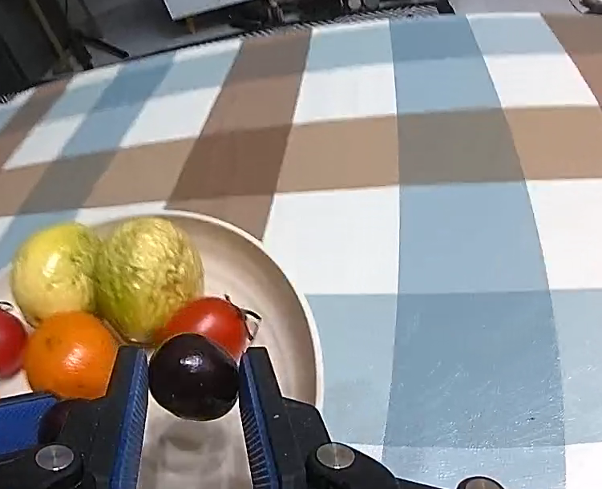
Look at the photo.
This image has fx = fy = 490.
When you look at this photo, can you tell me which of the two, the spot at pixel (479, 96) or the spot at pixel (186, 392), is positioned farther away from the camera that took it?
spot at pixel (479, 96)
Of the two, the spot at pixel (10, 162) and the spot at pixel (18, 347), which one is farther back?
spot at pixel (10, 162)
Depth-wise, which is further back, the spot at pixel (5, 282) or the spot at pixel (131, 350)?
spot at pixel (5, 282)
Length of the straight line joining the spot at pixel (18, 347) and the spot at pixel (5, 282)? (in centimeters) Just the number.
4.4
Can you tell how far the spot at pixel (150, 244) is from the camera? (in centimeters) Just the number.
18.2
Please give distance of the spot at pixel (131, 350) from the spot at pixel (479, 96). (in centimeters) Just the number.
25.5
